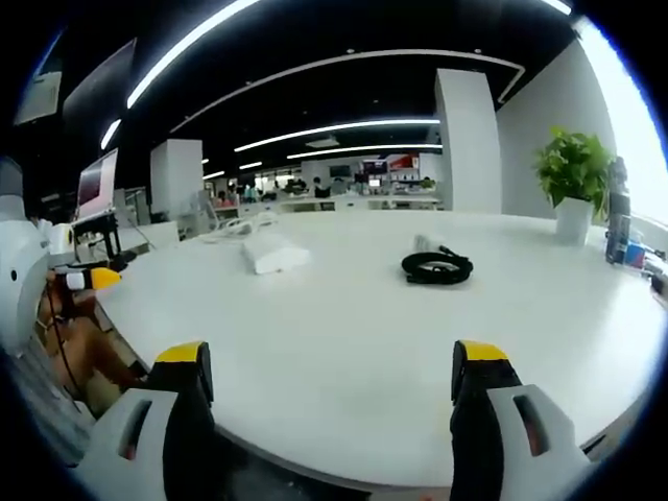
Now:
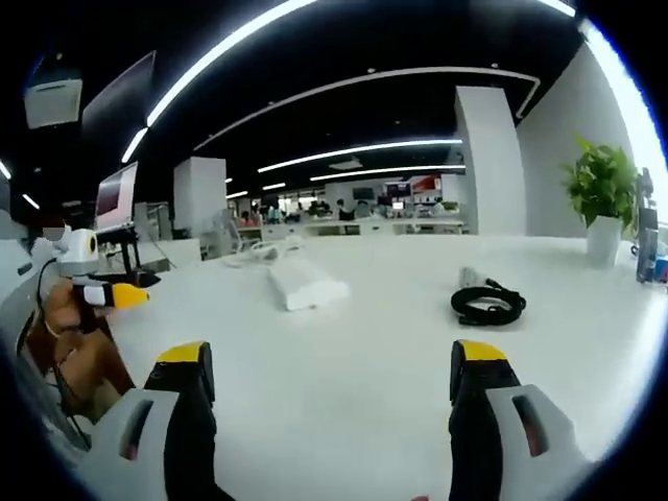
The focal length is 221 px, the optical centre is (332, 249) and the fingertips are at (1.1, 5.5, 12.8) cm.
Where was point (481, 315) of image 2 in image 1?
[429, 275]
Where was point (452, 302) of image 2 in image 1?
[403, 264]
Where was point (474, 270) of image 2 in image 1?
[427, 238]
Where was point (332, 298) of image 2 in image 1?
[296, 264]
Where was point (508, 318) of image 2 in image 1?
[455, 279]
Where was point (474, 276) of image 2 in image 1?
[426, 242]
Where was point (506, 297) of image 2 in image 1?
[456, 262]
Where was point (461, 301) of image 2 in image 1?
[413, 264]
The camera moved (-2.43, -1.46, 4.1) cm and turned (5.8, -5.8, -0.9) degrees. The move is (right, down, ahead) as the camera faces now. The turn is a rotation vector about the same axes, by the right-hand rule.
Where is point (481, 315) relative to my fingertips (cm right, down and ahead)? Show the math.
Same point in image 1: (429, 275)
Lens distortion: too large to triangulate
Depth by eye: about 20.1 cm
Right of the camera: about 17.0 cm
Down from the camera: about 7.5 cm
Offset = (right, down, depth) - fingertips = (17.0, 7.5, 20.1) - (1.1, 5.5, 12.8) = (15.9, 2.0, 7.3) cm
Between the fingers? no
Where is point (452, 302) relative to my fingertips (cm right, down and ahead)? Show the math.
Same point in image 1: (403, 264)
Lens distortion: too large to triangulate
Depth by eye: about 24.5 cm
Right of the camera: about 15.3 cm
Down from the camera: about 6.7 cm
Offset = (right, down, depth) - fingertips = (15.3, 6.7, 24.5) - (1.1, 5.5, 12.8) = (14.2, 1.2, 11.7) cm
Between the fingers? no
